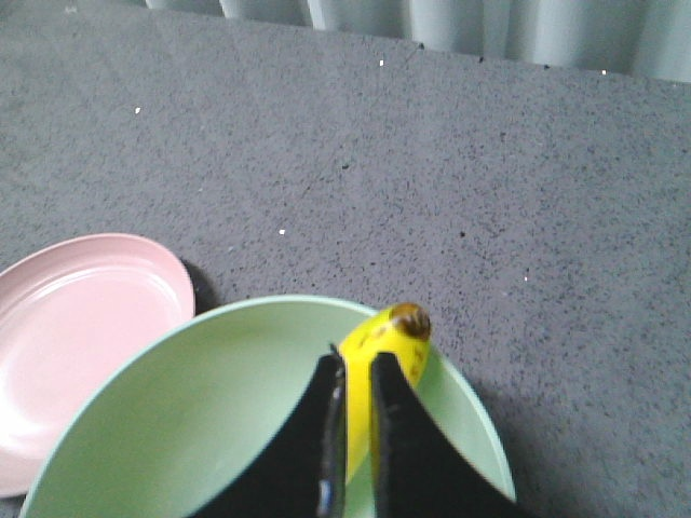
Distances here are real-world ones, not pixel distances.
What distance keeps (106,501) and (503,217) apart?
0.308 metres

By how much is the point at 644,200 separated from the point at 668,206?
1.6cm

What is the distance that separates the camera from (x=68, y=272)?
421mm

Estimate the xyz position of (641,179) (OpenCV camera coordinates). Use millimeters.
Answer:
(218, -51, 399)

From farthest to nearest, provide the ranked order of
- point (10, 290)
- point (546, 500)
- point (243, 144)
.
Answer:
point (243, 144) > point (10, 290) > point (546, 500)

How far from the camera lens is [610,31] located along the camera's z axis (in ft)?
1.570

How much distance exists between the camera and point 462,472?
7.1cm

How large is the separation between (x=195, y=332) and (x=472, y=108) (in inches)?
13.55

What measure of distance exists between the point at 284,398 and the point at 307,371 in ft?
0.074

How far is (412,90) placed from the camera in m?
0.525

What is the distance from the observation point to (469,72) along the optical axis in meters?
0.526

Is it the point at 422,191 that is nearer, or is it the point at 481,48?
the point at 422,191

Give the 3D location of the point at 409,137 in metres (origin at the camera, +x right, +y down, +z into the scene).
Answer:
(0.054, -0.100, 0.478)

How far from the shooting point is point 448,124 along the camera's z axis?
0.481m

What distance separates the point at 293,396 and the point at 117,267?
21.0 centimetres

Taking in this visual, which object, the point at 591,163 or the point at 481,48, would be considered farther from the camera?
the point at 481,48

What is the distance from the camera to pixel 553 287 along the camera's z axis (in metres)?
0.352

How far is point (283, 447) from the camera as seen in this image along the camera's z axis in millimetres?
79

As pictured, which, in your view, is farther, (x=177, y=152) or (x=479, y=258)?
(x=177, y=152)

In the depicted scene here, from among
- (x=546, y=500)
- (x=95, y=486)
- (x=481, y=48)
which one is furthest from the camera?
(x=481, y=48)

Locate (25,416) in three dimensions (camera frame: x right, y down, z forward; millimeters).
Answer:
(-214, 111, 352)

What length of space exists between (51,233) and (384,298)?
1.032 feet

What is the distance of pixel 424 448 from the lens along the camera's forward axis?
0.253 feet
